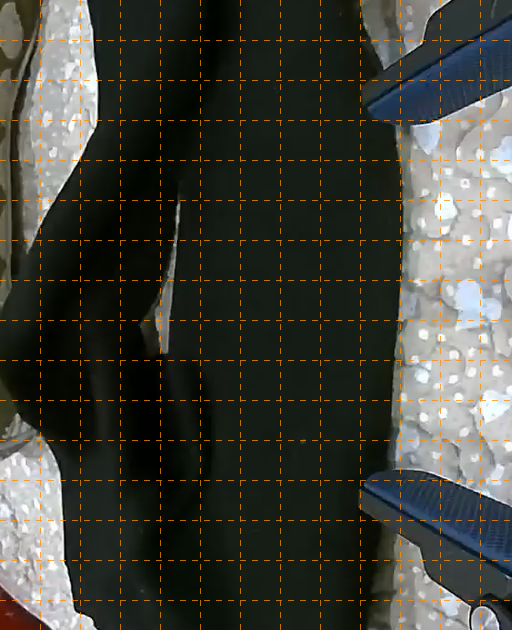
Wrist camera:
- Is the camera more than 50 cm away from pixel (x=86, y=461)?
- no
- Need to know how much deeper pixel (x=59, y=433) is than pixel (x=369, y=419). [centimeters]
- Roughly 12.1 cm.
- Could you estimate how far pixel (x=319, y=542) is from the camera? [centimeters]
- The depth is 22.3 cm.
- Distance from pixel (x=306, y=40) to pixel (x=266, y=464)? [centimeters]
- It comes to 17.6 cm.
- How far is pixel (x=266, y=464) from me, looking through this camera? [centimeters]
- Approximately 24.3 cm.
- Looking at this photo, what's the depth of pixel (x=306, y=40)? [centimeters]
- About 20.0 cm from the camera.
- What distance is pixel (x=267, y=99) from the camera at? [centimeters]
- That's 22.3 cm.
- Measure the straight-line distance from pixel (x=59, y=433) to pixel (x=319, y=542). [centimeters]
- Just about 18.3 cm.
